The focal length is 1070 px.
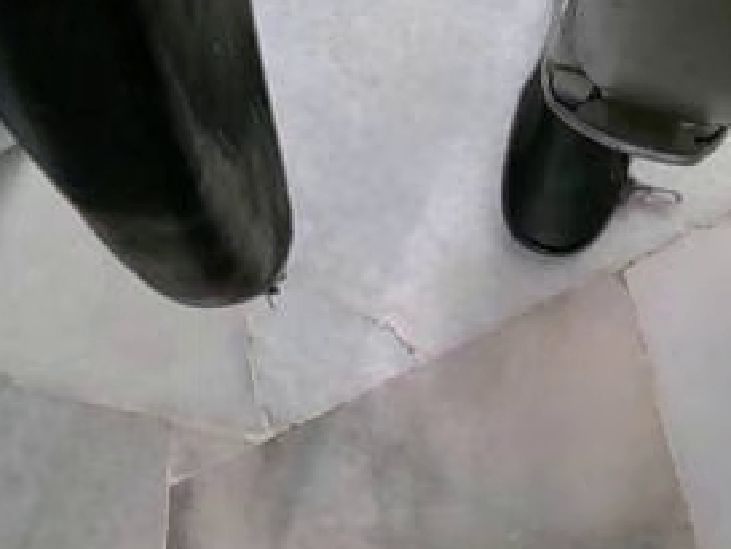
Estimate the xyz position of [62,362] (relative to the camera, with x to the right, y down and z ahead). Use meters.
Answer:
(-0.172, 0.052, 0.638)

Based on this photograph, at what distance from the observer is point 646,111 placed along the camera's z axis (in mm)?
346

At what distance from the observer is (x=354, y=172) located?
2.096 ft

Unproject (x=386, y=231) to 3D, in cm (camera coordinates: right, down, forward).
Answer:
(1.3, -2.4, 63.2)

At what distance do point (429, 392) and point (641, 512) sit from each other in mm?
141

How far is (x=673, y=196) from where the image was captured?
620 millimetres

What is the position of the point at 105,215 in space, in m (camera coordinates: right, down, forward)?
(-0.020, -0.004, 0.086)

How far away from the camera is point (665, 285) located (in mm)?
612

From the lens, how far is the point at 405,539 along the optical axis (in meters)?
0.605

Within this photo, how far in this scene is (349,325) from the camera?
627mm

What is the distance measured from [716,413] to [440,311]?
17.1 cm

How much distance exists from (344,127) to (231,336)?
138 millimetres

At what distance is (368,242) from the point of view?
63.3cm

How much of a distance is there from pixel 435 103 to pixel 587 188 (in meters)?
0.109

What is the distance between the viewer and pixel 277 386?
24.62 inches

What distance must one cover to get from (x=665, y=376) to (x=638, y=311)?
41 millimetres

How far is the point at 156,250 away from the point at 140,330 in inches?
21.97

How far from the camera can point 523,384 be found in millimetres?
612
